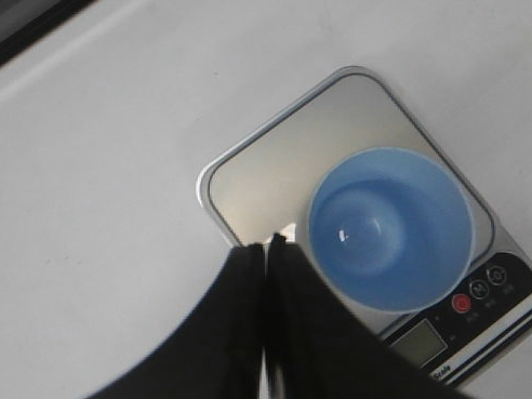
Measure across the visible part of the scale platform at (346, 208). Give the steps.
Actual span ≈ 19.7 cm
Edge pixels: (272, 120), (481, 369)
Apparent span = √((481 - 272)² + (369 - 120)²) = 325 px
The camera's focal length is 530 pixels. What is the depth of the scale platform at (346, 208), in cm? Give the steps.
Depth = focal length × actual span / apparent span = 530 × 19.7 / 325 = 32.1 cm
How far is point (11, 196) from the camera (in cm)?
36.7
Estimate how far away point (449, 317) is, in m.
0.326
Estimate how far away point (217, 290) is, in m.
0.096
